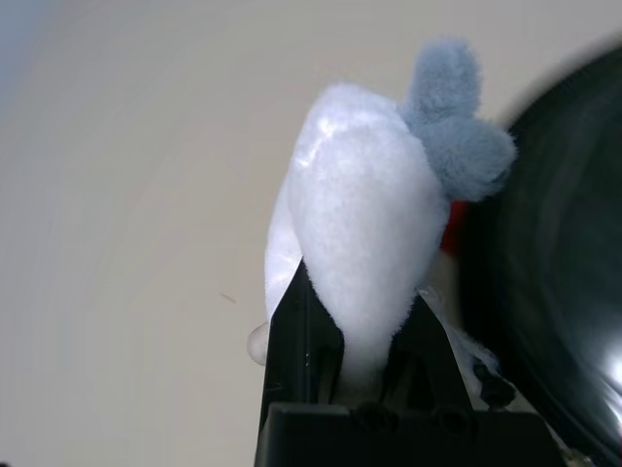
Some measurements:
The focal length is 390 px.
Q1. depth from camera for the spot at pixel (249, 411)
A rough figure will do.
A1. 19 cm

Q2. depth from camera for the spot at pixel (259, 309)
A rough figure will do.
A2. 21 cm

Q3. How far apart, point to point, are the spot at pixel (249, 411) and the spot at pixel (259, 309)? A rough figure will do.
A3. 5 cm

